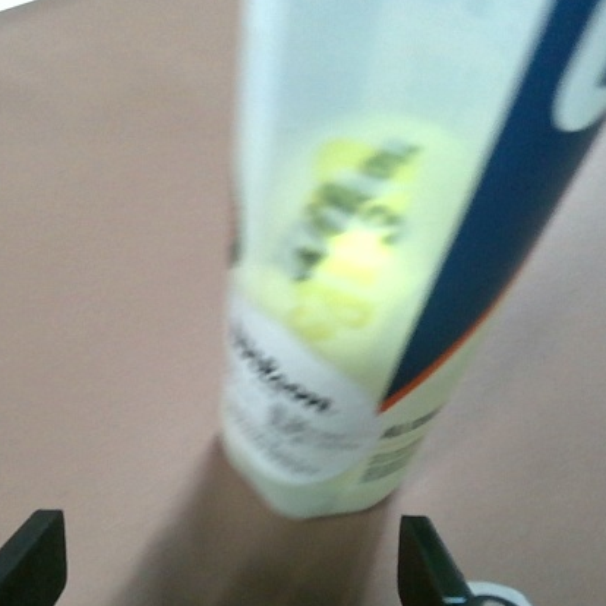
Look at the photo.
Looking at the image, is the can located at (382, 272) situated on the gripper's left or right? Right, that's it.
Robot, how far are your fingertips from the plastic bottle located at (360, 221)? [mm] Estimated at 107 mm.
